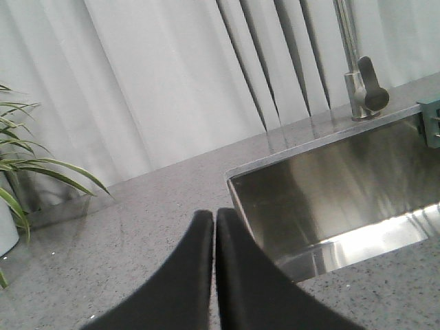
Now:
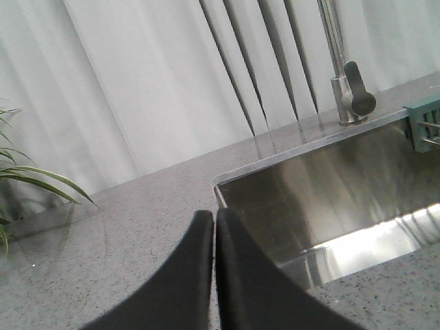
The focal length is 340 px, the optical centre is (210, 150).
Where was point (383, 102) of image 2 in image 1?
[397, 97]
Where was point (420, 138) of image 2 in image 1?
[433, 134]
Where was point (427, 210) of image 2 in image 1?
[437, 205]
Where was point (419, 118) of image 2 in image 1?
[432, 114]
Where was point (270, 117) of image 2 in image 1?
[282, 113]
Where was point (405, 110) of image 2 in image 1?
[419, 105]
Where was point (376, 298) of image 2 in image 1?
[386, 283]
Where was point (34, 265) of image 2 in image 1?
[53, 253]
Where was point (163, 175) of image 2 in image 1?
[176, 169]
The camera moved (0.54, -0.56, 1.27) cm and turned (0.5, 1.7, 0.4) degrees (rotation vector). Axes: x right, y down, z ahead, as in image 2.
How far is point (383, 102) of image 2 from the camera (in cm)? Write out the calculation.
Same point in image 1: (397, 97)
Lens distortion: small
Without the rotation = (397, 97) rotated by (-0.5, -1.7, -0.4) degrees = (383, 100)
Disparity in y = 100 - 102 = -2 px, too small to triangulate
Estimated depth ~ 67.5 cm
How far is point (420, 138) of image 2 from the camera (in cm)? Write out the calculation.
Same point in image 1: (433, 134)
Lens distortion: small
Without the rotation = (433, 134) rotated by (-0.5, -1.7, -0.4) degrees = (419, 136)
Disparity in y = 136 - 138 = -2 px, too small to triangulate
Estimated depth ~ 60.1 cm
